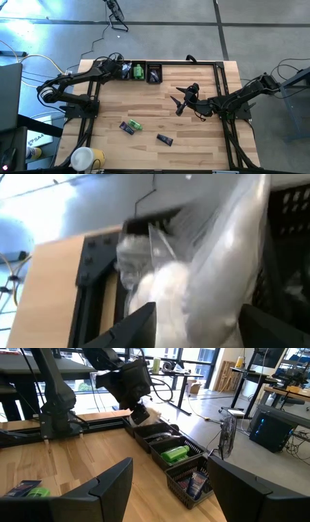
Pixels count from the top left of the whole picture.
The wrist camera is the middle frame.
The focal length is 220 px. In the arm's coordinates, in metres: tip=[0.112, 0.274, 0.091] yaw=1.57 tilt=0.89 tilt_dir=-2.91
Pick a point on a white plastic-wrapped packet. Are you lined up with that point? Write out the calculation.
White plastic-wrapped packet: pixel (209, 300)
Spot straight below the gripper: (197, 316)
Error right in the picture ≈ 0.007 m
Error up in the picture ≈ 0.005 m
Picture right, in the arm's axes = (cos(yaw), sin(yaw)) = (cos(1.57), sin(1.57)) = (0.001, 1.000)
Picture up, in the arm's axes = (-sin(yaw), cos(yaw)) = (-1.000, 0.001)
Move = error right * picture right + error up * picture up = 0.007 * (0.001, 1.000) + 0.005 * (-1.000, 0.001) = (-0.005, 0.007) m
Goal = tip + move = (0.112, 0.274) + (-0.005, 0.007) = (0.107, 0.281) m
Length of the move = sqrt((-0.005)^2 + 0.007^2) = 0.009 m
Lined up (within 0.02 m)? 0.009 < 0.02, so yes
